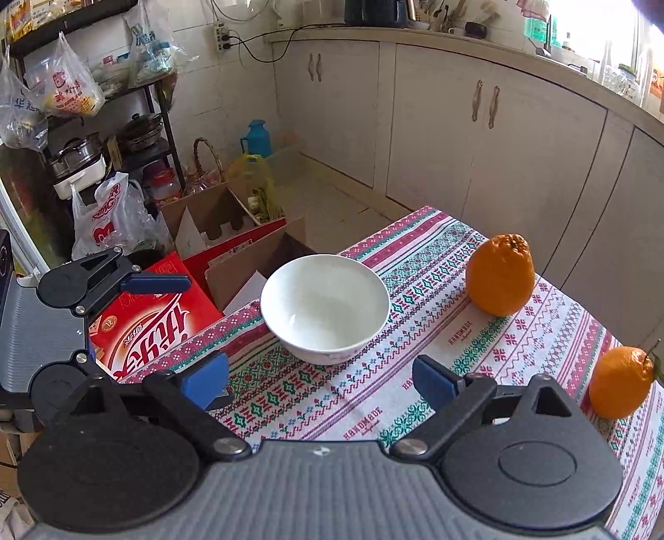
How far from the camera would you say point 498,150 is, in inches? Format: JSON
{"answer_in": 31.2}

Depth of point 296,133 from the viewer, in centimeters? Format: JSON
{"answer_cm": 160.3}

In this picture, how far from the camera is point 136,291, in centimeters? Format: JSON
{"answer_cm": 21.1}

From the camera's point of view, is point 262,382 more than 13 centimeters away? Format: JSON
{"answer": true}

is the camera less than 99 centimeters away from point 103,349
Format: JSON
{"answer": true}

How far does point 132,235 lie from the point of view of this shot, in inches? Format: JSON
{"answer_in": 37.7}

